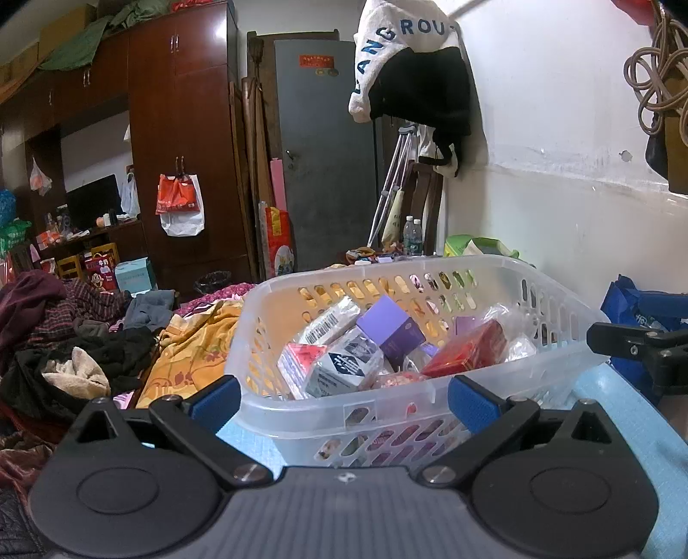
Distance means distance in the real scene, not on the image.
dist the point at x=102, y=297 to the point at x=193, y=71?
5.4 feet
Range to the point at x=293, y=118?
7.1 feet
I want to know how far the point at x=250, y=171 is from the camera.
7.4 feet
Which object, the point at x=99, y=220 or the point at x=193, y=71, has more distance to the camera?
the point at x=99, y=220
